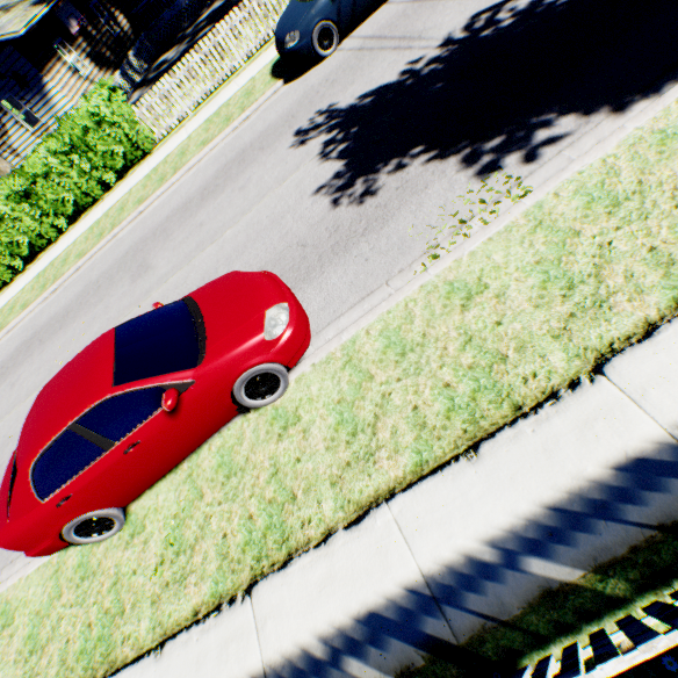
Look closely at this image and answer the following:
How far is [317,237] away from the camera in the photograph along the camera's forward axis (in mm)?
6338

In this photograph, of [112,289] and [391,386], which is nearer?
[391,386]

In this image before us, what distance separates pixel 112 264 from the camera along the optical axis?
406 inches

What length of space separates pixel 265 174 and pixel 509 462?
7.65 m

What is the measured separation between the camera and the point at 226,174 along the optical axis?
940 cm

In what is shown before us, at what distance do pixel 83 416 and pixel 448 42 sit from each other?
8.86 meters

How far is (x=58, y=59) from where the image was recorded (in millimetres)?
17380

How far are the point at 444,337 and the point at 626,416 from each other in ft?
5.65

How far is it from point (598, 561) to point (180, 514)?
4458 mm

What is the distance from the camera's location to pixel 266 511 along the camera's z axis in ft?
13.6

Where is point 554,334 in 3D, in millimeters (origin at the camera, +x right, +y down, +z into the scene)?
(2058, -36, 3633)

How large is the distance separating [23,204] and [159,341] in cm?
1318

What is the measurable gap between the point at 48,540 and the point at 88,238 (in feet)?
34.6

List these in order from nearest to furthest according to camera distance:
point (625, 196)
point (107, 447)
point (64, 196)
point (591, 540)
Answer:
point (591, 540), point (625, 196), point (107, 447), point (64, 196)

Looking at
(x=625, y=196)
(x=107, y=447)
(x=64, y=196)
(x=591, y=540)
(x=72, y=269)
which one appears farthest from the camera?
(x=64, y=196)

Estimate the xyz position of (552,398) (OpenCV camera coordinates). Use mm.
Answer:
(1900, 538, 3379)

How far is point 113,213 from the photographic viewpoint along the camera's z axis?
12.1 metres

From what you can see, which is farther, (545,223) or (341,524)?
(545,223)

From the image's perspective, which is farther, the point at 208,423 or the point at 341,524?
the point at 208,423

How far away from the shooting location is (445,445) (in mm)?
3602

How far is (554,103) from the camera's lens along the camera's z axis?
5249 millimetres

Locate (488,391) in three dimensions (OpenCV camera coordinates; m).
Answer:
(1.45, 0.52, 3.66)

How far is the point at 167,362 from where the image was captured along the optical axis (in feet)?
14.1
